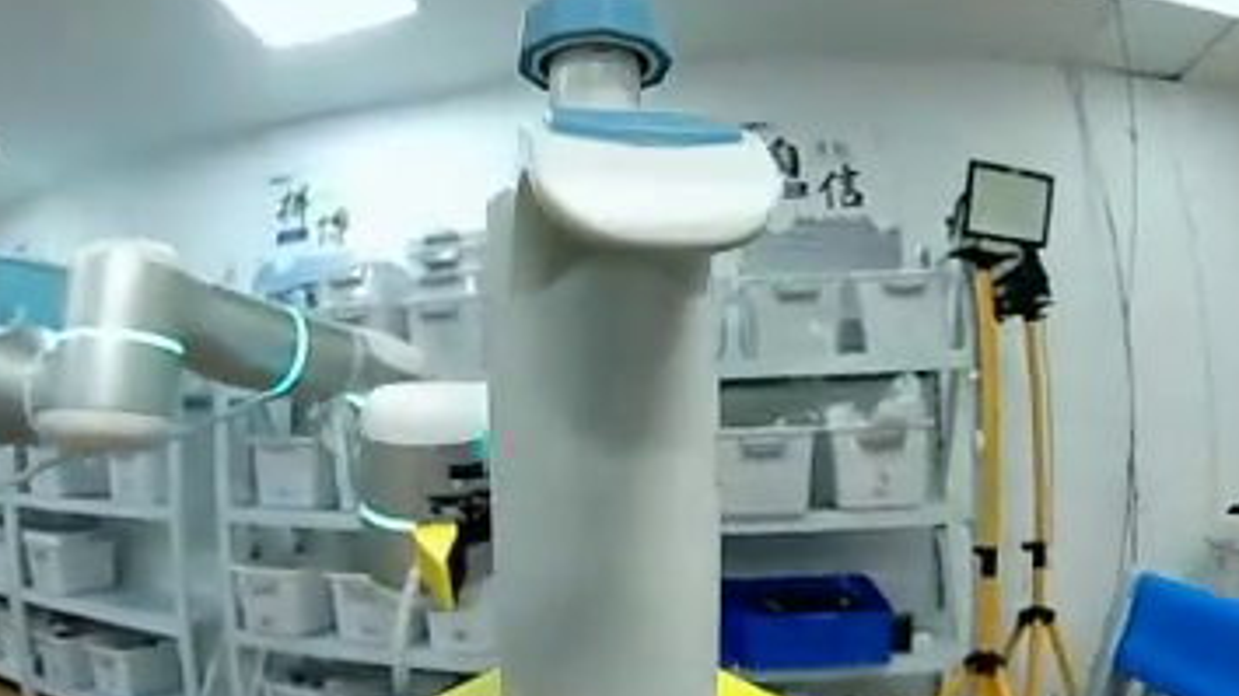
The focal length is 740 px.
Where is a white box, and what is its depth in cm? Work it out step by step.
Location: (764, 463)
Opposite edges: (766, 428), (766, 515)
Apparent size = 515 − 428 = 87 px
Actual size ≈ 23.2 cm
Distance = focal length × actual size / apparent size = 740 × 23.2 / 87 = 197.3 cm
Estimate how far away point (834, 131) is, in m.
2.524
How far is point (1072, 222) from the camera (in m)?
2.355
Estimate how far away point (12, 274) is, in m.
2.540
